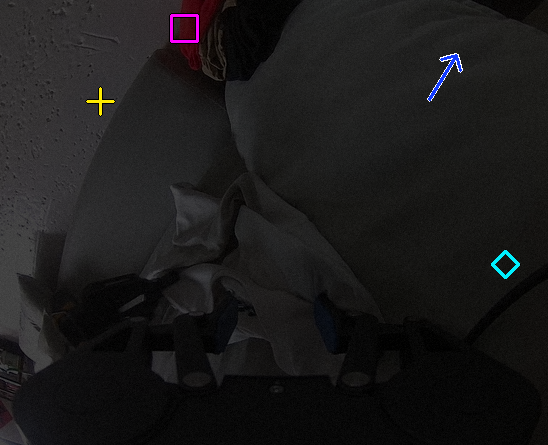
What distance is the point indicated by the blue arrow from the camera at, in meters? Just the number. 0.104
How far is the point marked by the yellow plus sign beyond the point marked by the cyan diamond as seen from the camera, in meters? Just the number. 0.445
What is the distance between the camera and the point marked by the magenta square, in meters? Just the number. 0.343
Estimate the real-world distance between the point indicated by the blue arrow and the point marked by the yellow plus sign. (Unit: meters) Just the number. 0.700
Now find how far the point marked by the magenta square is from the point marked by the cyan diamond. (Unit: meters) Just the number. 0.486
